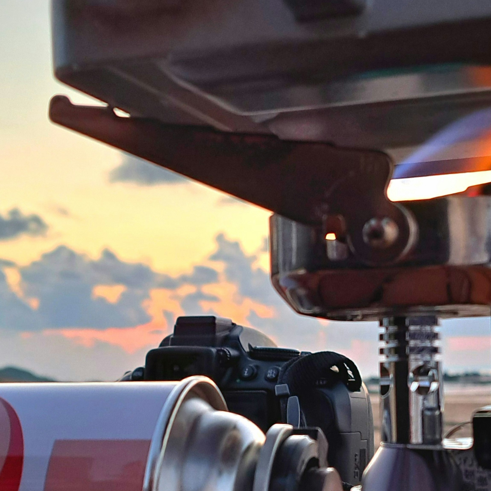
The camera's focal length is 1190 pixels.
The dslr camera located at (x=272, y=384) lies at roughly 39.7 cm from the camera.
